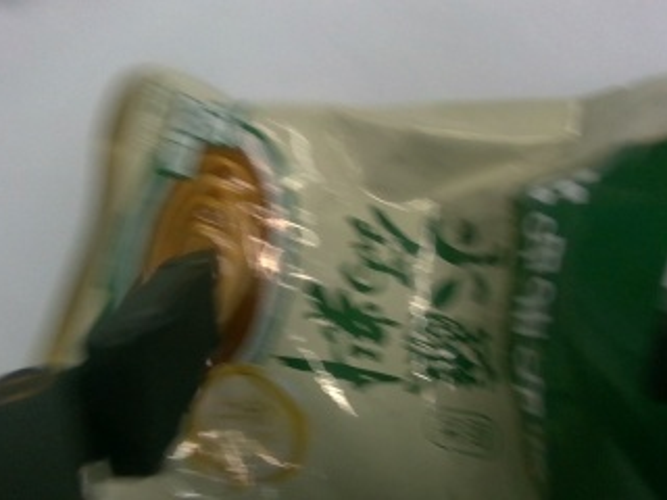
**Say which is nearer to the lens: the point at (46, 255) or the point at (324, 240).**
The point at (324, 240)

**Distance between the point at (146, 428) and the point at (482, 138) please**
10.8 cm

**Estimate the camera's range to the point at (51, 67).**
16.8 cm

